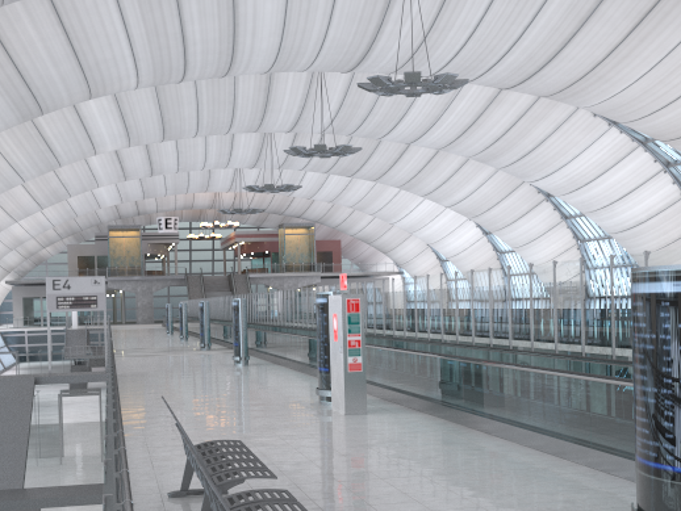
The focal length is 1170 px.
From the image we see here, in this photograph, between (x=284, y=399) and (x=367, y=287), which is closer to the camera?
(x=284, y=399)

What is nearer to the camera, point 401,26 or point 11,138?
point 401,26

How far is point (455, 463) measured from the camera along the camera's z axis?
12.0 meters

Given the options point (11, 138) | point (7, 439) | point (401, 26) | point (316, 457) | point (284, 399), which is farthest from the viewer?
point (11, 138)

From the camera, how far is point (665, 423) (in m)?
7.26

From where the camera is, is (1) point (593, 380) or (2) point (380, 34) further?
(2) point (380, 34)

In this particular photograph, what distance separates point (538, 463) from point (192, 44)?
120 ft

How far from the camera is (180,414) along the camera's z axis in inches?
728

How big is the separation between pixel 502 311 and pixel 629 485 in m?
8.62

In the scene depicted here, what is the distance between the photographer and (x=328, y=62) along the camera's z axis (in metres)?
50.3

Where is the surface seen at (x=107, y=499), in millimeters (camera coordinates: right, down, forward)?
(-795, 836, 3984)

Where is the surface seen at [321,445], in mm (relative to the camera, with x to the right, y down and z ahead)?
(-225, 2269, 13805)

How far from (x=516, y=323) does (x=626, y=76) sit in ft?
112

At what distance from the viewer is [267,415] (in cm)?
1778

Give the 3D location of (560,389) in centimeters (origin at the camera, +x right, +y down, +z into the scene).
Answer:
(236, 143, 1234)

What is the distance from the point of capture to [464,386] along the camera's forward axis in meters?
15.7

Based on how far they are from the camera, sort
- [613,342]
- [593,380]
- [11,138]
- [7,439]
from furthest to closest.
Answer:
[11,138] → [7,439] → [613,342] → [593,380]

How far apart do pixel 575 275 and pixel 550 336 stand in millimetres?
1323

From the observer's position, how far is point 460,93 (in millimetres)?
64365

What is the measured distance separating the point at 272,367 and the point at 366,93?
35125mm

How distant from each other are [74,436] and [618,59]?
33.7 m

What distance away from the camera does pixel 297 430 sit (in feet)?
51.2

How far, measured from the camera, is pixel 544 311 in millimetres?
16906
